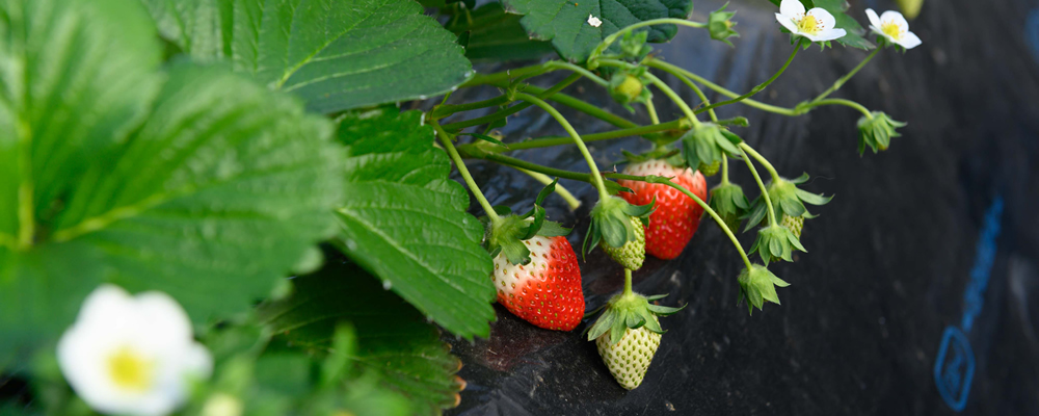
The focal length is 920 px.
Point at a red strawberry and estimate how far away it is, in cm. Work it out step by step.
Pixel: (668, 206)
Edges: (656, 160), (677, 256)
Size in pixels = √((677 − 656)² + (256 − 160)²) = 98 px
Physical size ≈ 3.1 cm
Depth = focal length × physical size / size in pixels = 920 × 3.1 / 98 = 29.1 cm
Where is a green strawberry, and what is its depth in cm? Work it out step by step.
Pixel: (629, 334)
Edges: (620, 385), (630, 270)
Size in pixels = √((630 − 620)² + (385 − 270)²) = 115 px
Physical size ≈ 3.1 cm
Depth = focal length × physical size / size in pixels = 920 × 3.1 / 115 = 24.8 cm
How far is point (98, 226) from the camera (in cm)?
15.4
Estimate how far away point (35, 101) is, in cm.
15.1
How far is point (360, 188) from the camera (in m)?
0.20
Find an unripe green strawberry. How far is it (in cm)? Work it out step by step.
Pixel: (630, 355)
Edges: (612, 373), (658, 320)
Size in pixels = √((658 − 612)² + (373 − 320)²) = 70 px
Physical size ≈ 1.9 cm
Depth = focal length × physical size / size in pixels = 920 × 1.9 / 70 = 25.0 cm
